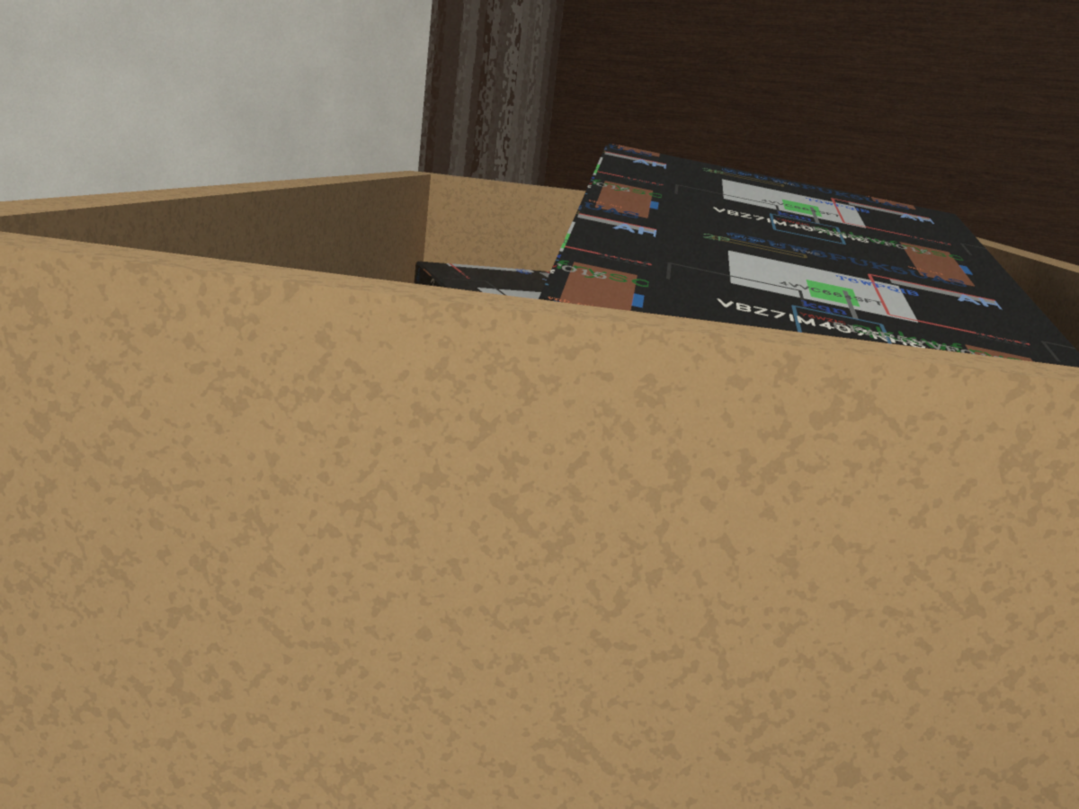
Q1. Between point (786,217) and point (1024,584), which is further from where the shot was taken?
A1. point (786,217)

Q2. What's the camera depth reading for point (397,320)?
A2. about 5.8in

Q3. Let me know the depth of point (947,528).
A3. about 5.7in

